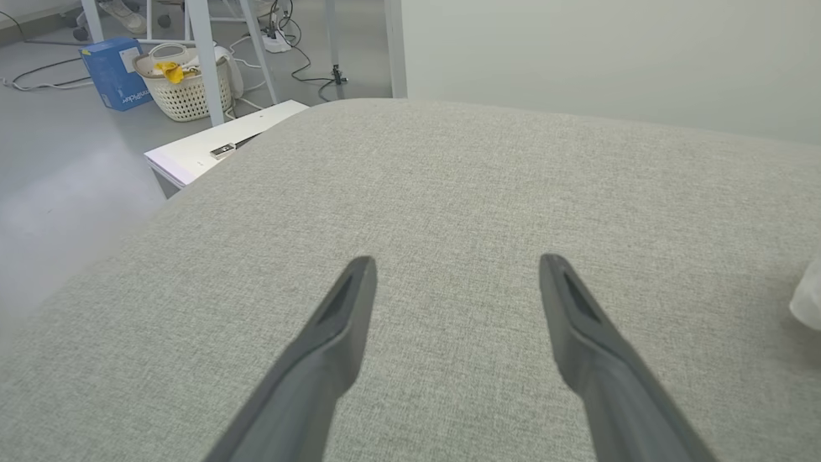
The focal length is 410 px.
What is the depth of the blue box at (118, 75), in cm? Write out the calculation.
Real size ≈ 18.9 cm
Edges: (107, 40), (129, 107)
Size in pixels = sqrt((129 - 107)^2 + (107 - 40)^2) = 71 px
Distance = focal length * real size / size in pixels = 410 * 18.9 / 71 = 109.1 cm
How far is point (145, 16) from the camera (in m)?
1.816
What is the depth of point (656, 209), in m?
0.254
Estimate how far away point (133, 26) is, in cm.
177.1
